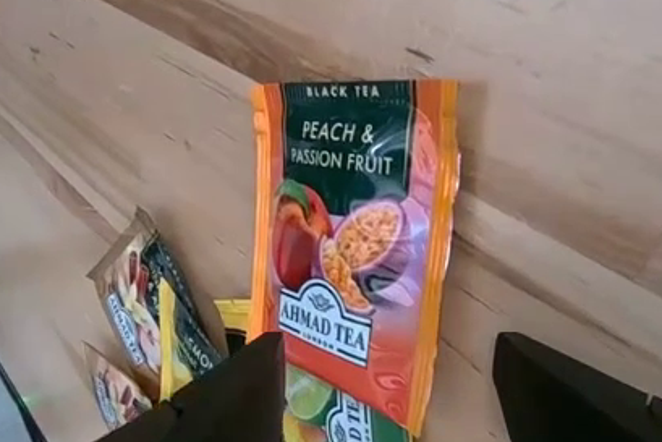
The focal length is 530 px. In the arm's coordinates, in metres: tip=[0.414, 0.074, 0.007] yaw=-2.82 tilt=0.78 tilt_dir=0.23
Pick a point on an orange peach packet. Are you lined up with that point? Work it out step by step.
Orange peach packet: at (350, 261)
Spot straight below the gripper: (424, 338)
Offset right in the image ≈ -0.021 m
Offset up in the image ≈ 0.014 m
Image right, in the arm's axes = (cos(yaw), sin(yaw)) = (cos(-2.82), sin(-2.82)) = (-0.949, -0.316)
Image up, in the arm's axes = (-sin(yaw), cos(yaw)) = (0.316, -0.949)
Move = offset right × image right + offset up × image up = -0.021 × (-0.949, -0.316) + 0.014 × (0.316, -0.949) = (0.024, -0.007) m
Goal = tip + move = (0.414, 0.074) + (0.024, -0.007) = (0.438, 0.067) m
Distance to move = √(0.024² + (-0.007)²) = 0.025 m
Lined up (within 0.02 m)? 0.025 ≥ 0.02, so no
